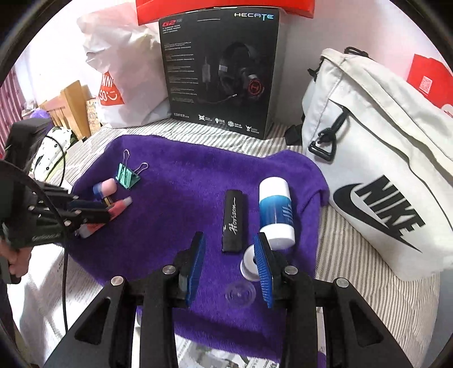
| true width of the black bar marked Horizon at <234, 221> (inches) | 0.8 |
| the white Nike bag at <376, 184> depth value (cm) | 13.7 |
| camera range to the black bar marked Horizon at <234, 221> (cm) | 18.8 |
